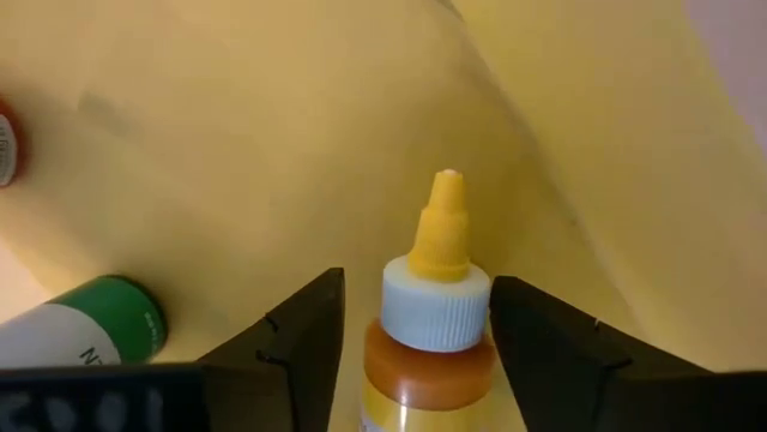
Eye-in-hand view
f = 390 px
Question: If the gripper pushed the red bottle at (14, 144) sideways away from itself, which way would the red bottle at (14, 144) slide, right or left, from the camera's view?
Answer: Left

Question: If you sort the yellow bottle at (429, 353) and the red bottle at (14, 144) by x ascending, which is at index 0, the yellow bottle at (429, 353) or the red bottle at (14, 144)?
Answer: The red bottle

